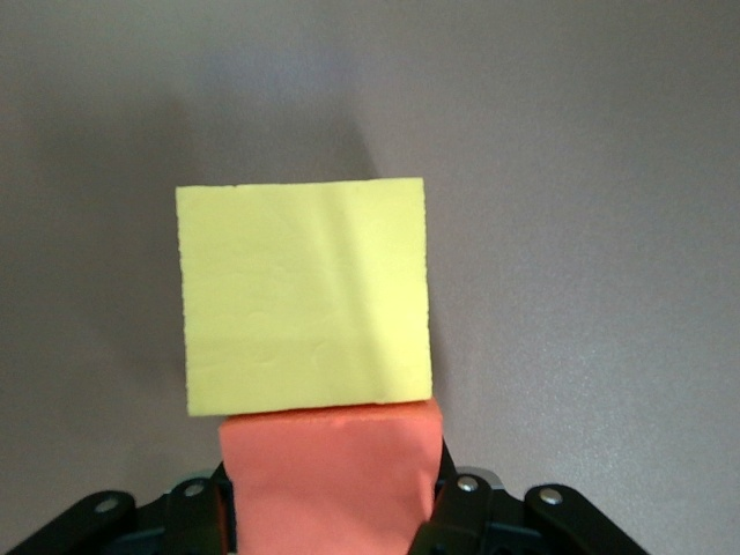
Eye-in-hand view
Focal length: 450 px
Prompt: Tell me if the surface at <324, 335> is beyond 4.7 centimetres from the camera.
Response: yes

Prompt: From this vantage point, how far off is the orange-red foam cube near <330, 486>? I need it in cm. Roughly is fine. Spell it out.
Response: twelve centimetres

Prompt: Camera distance of the surface at <58, 389>? I need it in cm. Roughly is fine. Spell it out.
Response: nineteen centimetres

